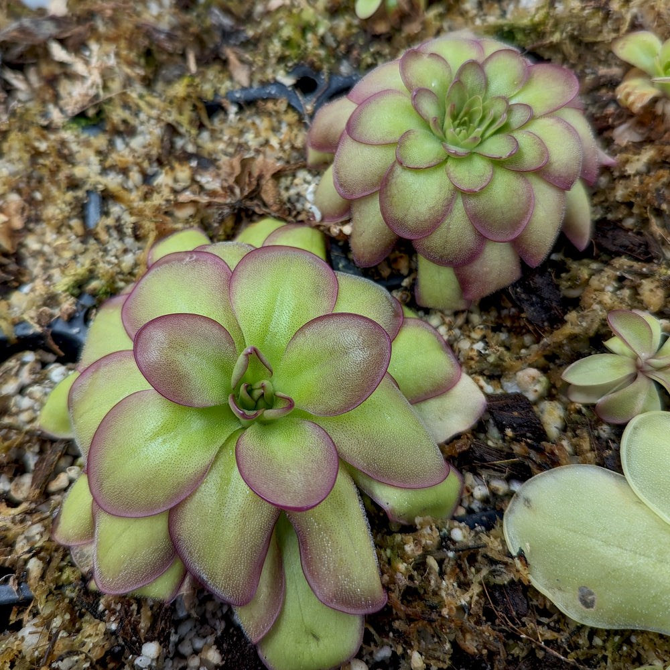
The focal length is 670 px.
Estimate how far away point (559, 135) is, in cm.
16.7
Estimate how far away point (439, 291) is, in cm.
18.0
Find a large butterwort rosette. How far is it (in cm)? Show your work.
Location: (458, 165)
Opposite edges: (309, 163), (597, 167)
Apparent size = sqrt((597 - 309)^2 + (167 - 163)^2) = 288 px
Actual size ≈ 7.4 cm
Depth = focal length * actual size / apparent size = 670 * 7.4 / 288 = 17.2 cm
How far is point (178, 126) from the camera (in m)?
0.221
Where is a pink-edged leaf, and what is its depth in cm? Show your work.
Location: (224, 530)
Opposite edges: (228, 437), (228, 601)
Apparent size = 601 - 437 = 164 px
Actual size ≈ 3.3 cm
Depth = focal length * actual size / apparent size = 670 * 3.3 / 164 = 13.5 cm
